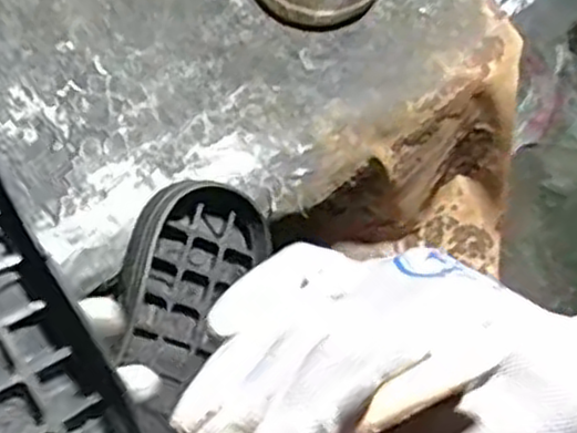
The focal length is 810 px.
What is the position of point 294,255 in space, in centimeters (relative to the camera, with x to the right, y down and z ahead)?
(0.1, 1.4, 29.0)

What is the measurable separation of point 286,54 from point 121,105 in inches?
4.57

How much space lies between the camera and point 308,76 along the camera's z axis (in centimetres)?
53.3

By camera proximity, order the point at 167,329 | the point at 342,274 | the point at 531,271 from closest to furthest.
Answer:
the point at 342,274 < the point at 167,329 < the point at 531,271

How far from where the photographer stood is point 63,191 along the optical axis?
0.47 meters

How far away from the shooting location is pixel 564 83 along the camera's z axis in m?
1.26

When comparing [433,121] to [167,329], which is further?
[433,121]

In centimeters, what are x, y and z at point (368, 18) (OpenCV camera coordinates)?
(5.3, -13.5, 56.7)

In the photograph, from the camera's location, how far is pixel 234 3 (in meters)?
0.55

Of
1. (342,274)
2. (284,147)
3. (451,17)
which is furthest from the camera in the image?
(451,17)

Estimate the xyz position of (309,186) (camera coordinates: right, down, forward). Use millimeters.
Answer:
(12, -18, 507)

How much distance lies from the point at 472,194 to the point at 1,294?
0.45 m

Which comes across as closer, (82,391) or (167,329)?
(82,391)

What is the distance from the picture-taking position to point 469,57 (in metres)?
0.56

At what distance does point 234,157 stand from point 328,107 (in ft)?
0.23

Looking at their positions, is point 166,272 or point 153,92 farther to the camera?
point 153,92

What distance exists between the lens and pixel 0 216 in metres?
0.30

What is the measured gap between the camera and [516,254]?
1.19 metres

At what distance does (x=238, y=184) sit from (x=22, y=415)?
23.7cm

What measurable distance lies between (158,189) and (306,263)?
20.8cm

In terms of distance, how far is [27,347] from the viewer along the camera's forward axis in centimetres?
29.5

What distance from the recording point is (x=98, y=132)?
487 millimetres

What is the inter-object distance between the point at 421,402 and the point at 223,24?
0.37 meters
